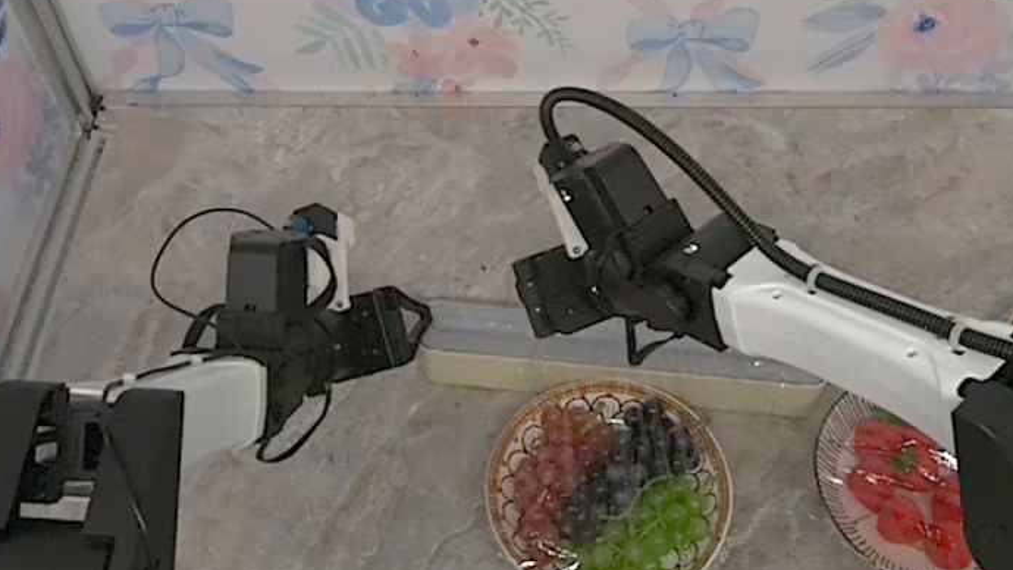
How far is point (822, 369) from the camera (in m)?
0.641
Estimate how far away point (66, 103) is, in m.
1.242
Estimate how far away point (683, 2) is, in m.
1.179
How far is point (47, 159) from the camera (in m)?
1.217
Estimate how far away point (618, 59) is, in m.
1.237
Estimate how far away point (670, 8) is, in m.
1.187
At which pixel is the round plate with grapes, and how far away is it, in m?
(612, 464), 0.896 m
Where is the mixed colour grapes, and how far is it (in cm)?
(582, 467), 92.6 cm
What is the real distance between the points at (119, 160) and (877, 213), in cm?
81.2
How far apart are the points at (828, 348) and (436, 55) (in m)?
0.712
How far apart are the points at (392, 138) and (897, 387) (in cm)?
73.3
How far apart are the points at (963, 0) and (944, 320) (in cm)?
68.8
